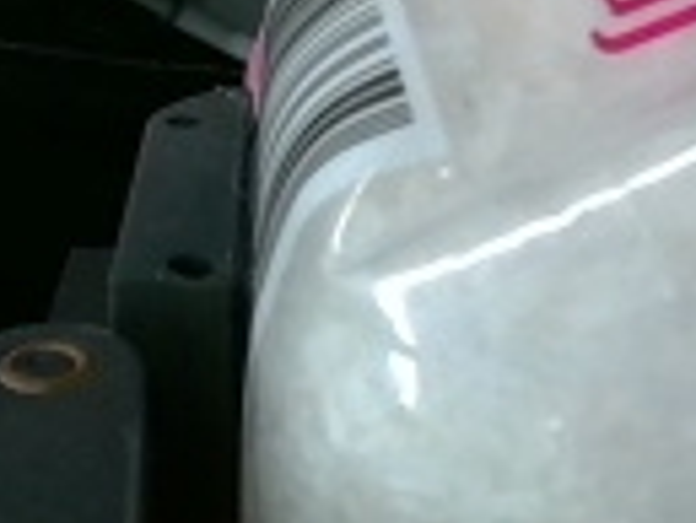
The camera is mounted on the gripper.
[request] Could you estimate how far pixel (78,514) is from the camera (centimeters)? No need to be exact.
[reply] About 6cm.
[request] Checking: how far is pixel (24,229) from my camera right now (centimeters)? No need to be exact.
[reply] About 184cm.
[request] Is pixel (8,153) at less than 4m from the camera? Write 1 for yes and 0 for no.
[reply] 1
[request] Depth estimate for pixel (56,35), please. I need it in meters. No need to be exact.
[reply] About 1.82m.
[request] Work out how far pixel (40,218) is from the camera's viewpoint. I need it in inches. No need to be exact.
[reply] About 73in.
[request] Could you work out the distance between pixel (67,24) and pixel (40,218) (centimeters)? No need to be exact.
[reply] About 31cm.
